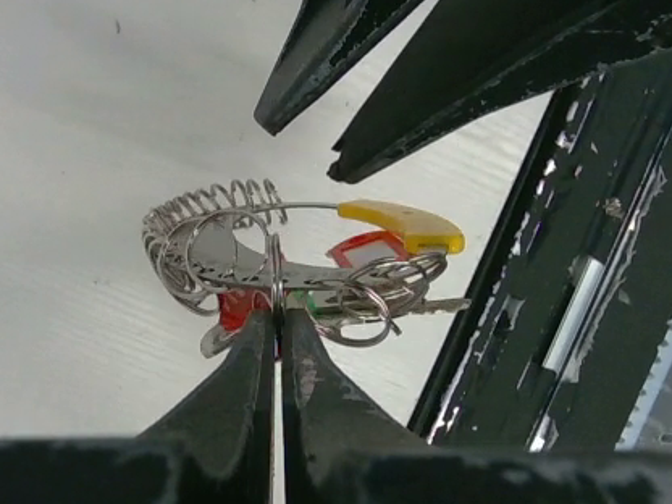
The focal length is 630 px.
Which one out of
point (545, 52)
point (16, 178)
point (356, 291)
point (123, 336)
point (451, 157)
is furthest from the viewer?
point (451, 157)

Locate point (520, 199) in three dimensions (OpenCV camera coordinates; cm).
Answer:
(10.4, -3.0, 36.4)

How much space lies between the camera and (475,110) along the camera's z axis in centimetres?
13.0

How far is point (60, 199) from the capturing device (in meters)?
0.307

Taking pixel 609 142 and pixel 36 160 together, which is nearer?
pixel 36 160

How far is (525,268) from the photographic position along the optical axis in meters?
0.369

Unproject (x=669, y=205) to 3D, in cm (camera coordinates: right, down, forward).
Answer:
(19.4, -2.7, 38.0)

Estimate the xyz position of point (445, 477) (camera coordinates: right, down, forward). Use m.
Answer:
(0.006, 0.012, 0.033)

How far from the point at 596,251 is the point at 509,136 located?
0.086 m

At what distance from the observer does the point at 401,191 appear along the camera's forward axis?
1.141ft

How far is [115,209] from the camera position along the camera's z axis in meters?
0.314

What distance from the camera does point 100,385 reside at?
32.5cm

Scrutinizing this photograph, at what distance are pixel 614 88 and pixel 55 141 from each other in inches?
12.04

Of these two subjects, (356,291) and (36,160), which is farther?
(36,160)

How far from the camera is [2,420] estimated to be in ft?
1.036

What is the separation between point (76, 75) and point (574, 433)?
13.53 inches

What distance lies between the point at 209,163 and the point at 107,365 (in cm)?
11.9

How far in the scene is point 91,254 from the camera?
12.37 inches

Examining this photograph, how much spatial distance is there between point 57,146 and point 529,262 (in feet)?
0.865

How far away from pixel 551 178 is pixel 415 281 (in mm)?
230

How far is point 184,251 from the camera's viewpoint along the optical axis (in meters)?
0.163

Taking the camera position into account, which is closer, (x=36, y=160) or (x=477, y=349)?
(x=36, y=160)

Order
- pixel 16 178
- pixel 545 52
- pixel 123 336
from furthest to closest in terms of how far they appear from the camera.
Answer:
pixel 123 336
pixel 16 178
pixel 545 52
